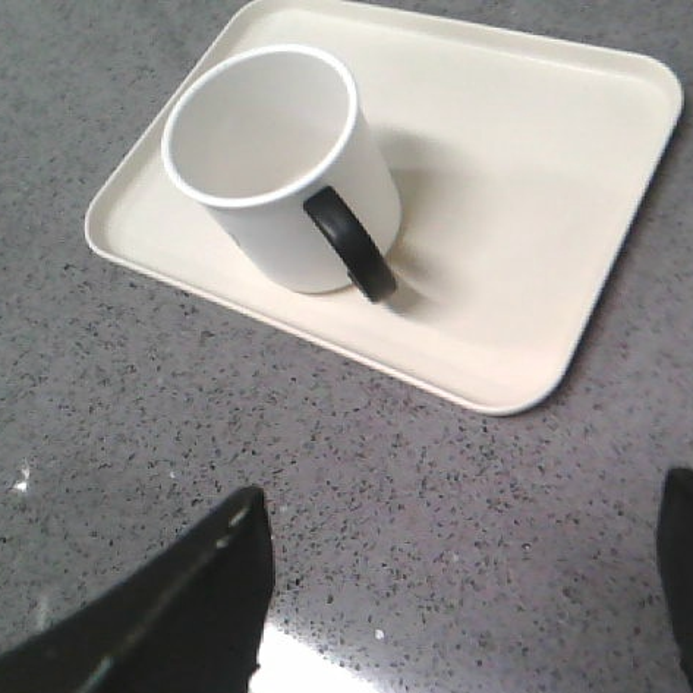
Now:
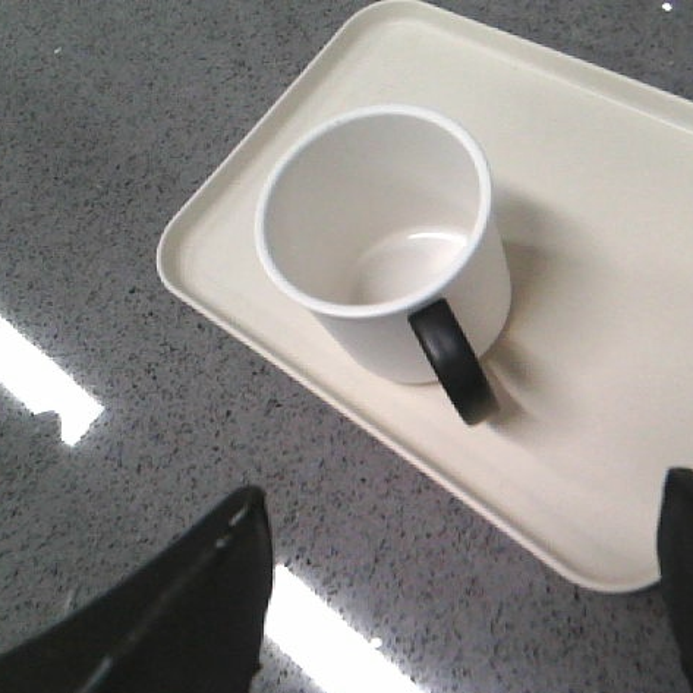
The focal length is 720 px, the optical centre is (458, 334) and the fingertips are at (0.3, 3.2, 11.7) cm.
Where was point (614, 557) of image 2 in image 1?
[512, 389]
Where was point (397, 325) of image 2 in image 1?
[297, 219]
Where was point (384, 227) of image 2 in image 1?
[280, 161]
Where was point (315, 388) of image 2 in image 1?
[243, 310]
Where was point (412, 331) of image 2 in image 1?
[309, 218]
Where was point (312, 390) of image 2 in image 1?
[240, 311]
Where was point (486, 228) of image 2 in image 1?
[357, 121]
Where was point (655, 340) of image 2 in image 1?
[523, 223]
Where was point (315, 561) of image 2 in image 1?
[259, 451]
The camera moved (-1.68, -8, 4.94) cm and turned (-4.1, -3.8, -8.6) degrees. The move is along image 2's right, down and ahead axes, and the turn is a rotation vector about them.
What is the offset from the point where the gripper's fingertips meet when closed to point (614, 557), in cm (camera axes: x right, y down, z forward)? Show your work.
In image 1: (512, 389)
Lens distortion: small
Without the rotation = (512, 389) rotated by (4.1, 3.8, 8.6) degrees = (555, 349)
Disparity in y = 349 - 557 = -208 px
Pixels from centre = 349 - 334 = 15 px
Depth = (focal length * move down - pixels from centre * move ahead) / disparity = (720 * (-8) - 15 * 4.94) / (-208) = (-5760 - 74.1) / (-208) = -5834.1 / (-208) = 28.0 cm
Right of the camera = (x - centre x) * depth / focal length = (614 - 458) * 28.0 / 720 = 6.1 cm
Down from the camera = (y - centre y) * depth / focal length = (557 - 334) * 28.0 / 720 = 8.7 cm
From the fingertips = (right, down, depth) - fingertips = (6.1, 8.7, 28.0) - (0.3, 3.2, 11.7) = (5.8, 5.5, 16.3) cm
Between the fingers? no
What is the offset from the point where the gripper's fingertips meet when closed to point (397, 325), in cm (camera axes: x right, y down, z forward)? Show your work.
In image 1: (297, 219)
Lens distortion: small
Without the rotation = (297, 219) rotated by (4.1, 3.8, 8.6) degrees = (367, 148)
Disparity in y = 148 - 325 = -177 px
Pixels from centre = 148 - 334 = -186 px
Depth = (focal length * move down - pixels from centre * move ahead) / disparity = (720 * (-8) - (-186) * 4.94) / (-177) = (-5760 - (-918.84)) / (-177) = -4841.16 / (-177) = 27.4 cm
Right of the camera = (x - centre x) * depth / focal length = (397 - 458) * 27.4 / 720 = -2.3 cm
Down from the camera = (y - centre y) * depth / focal length = (325 - 334) * 27.4 / 720 = -0.3 cm
From the fingertips = (right, down, depth) - fingertips = (-2.3, -0.3, 27.4) - (0.3, 3.2, 11.7) = (-2.6, -3.5, 15.7) cm
Between the fingers? no
